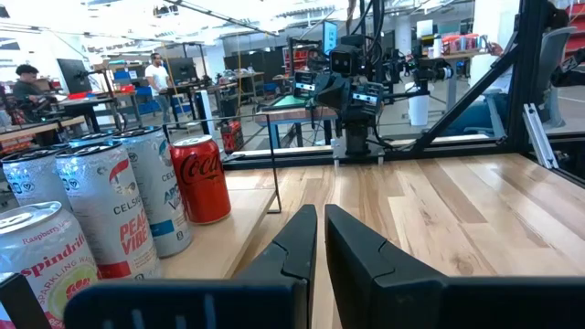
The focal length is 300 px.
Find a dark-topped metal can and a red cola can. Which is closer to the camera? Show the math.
Dark-topped metal can: pixel (144, 142), depth: about 32.0 cm
Red cola can: pixel (197, 165), depth: about 40.6 cm
Depths: 32.0 < 40.6
Closer: dark-topped metal can
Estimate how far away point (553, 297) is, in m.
0.035
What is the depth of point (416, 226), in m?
0.447
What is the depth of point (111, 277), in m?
0.280
